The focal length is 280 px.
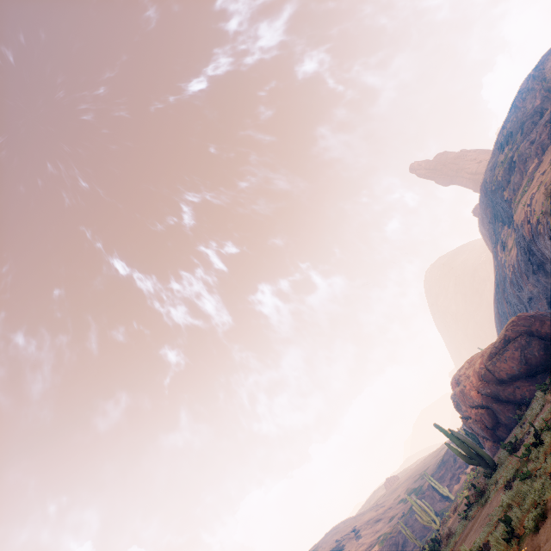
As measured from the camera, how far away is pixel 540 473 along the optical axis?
20.5ft

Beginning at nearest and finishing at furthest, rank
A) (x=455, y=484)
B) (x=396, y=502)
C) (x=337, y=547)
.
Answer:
(x=455, y=484), (x=337, y=547), (x=396, y=502)

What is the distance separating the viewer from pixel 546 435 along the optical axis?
7.63 metres

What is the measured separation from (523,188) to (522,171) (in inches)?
251

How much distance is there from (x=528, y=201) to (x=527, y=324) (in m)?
21.3

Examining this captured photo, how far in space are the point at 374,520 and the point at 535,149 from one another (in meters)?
76.0

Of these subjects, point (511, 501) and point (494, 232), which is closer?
point (511, 501)

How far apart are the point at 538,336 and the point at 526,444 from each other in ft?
51.1

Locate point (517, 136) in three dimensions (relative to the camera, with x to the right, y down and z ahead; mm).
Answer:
(43297, -24840, 49219)

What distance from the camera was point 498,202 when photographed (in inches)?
2160

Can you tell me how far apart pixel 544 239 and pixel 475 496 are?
86.5ft

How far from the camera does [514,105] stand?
55094 mm

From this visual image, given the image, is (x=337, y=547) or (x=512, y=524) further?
(x=337, y=547)

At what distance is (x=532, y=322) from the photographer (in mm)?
19875

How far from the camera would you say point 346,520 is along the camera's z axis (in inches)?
2739

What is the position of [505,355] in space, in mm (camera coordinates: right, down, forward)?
(16680, 5830, 19953)

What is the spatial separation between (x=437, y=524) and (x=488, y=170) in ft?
224

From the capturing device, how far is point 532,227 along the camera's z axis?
30.4m

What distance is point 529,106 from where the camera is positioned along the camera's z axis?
4816 centimetres

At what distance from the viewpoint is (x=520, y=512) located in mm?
5793

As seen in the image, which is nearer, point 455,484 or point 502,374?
point 502,374

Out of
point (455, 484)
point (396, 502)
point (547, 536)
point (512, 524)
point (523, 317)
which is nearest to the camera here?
point (547, 536)

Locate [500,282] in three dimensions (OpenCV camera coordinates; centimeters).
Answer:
(4418, 144, 5406)
